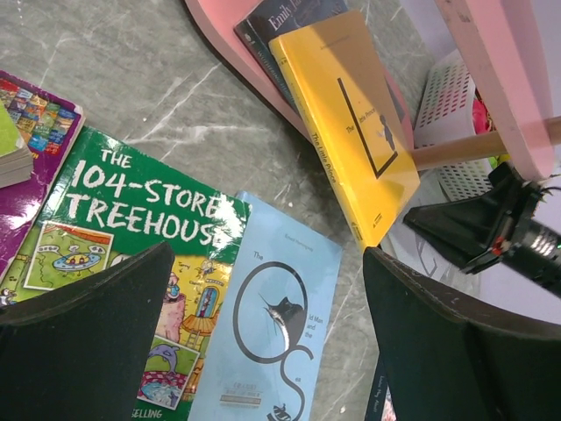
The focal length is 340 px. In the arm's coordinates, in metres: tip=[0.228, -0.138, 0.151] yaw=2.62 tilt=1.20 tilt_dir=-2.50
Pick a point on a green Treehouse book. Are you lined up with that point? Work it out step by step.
Green Treehouse book: pixel (116, 202)
Where the gripper would land if it went straight down: (133, 254)
Gap right in the picture ≈ -0.023 m
Gap up in the picture ≈ 0.033 m
Picture right, in the arm's axes = (cos(yaw), sin(yaw)) = (cos(2.62), sin(2.62)) = (-0.867, 0.498)
Picture up, in the arm's axes = (-sin(yaw), cos(yaw)) = (-0.498, -0.867)
Move = gap right · picture right + gap up · picture up = -0.023 · (-0.867, 0.498) + 0.033 · (-0.498, -0.867) = (0.004, -0.040) m
Goal = tip + move = (0.228, -0.138) + (0.004, -0.040) = (0.232, -0.178) m
Distance to move = √(0.004² + (-0.040)²) = 0.040 m
Lined up (within 0.02 m)? 0.040 ≥ 0.02, so no
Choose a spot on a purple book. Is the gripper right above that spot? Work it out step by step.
Purple book: pixel (49, 122)
Where the gripper would land if it went straight down: (133, 254)
Gap right in the picture ≈ -0.066 m
Gap up in the picture ≈ 0.071 m
Picture right, in the arm's axes = (cos(yaw), sin(yaw)) = (cos(2.62), sin(2.62)) = (-0.867, 0.498)
Picture up, in the arm's axes = (-sin(yaw), cos(yaw)) = (-0.498, -0.867)
Move = gap right · picture right + gap up · picture up = -0.066 · (-0.867, 0.498) + 0.071 · (-0.498, -0.867) = (0.022, -0.094) m
Goal = tip + move = (0.228, -0.138) + (0.022, -0.094) = (0.250, -0.232) m
Distance to move = √(0.022² + (-0.094)²) = 0.097 m
Lined up (within 0.02 m)? 0.097 ≥ 0.02, so no
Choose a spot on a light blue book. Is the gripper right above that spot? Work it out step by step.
Light blue book: pixel (266, 346)
Where the gripper would land if it went straight down: (133, 254)
Gap right in the picture ≈ 0.117 m
Gap up in the picture ≈ -0.079 m
Picture right, in the arm's axes = (cos(yaw), sin(yaw)) = (cos(2.62), sin(2.62)) = (-0.867, 0.498)
Picture up, in the arm's axes = (-sin(yaw), cos(yaw)) = (-0.498, -0.867)
Move = gap right · picture right + gap up · picture up = 0.117 · (-0.867, 0.498) + (-0.079) · (-0.498, -0.867) = (-0.062, 0.127) m
Goal = tip + move = (0.228, -0.138) + (-0.062, 0.127) = (0.166, -0.011) m
Distance to move = √((-0.062)² + 0.127²) = 0.141 m
Lined up (within 0.02 m)? 0.141 ≥ 0.02, so no
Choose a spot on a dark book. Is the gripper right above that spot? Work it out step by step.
Dark book: pixel (273, 17)
Where the gripper would land if it went straight down: (133, 254)
Gap right in the picture ≈ 0.084 m
Gap up in the picture ≈ 0.206 m
Picture right, in the arm's axes = (cos(yaw), sin(yaw)) = (cos(2.62), sin(2.62)) = (-0.867, 0.498)
Picture up, in the arm's axes = (-sin(yaw), cos(yaw)) = (-0.498, -0.867)
Move = gap right · picture right + gap up · picture up = 0.084 · (-0.867, 0.498) + 0.206 · (-0.498, -0.867) = (-0.175, -0.137) m
Goal = tip + move = (0.228, -0.138) + (-0.175, -0.137) = (0.053, -0.275) m
Distance to move = √((-0.175)² + (-0.137)²) = 0.222 m
Lined up (within 0.02 m)? 0.222 ≥ 0.02, so no
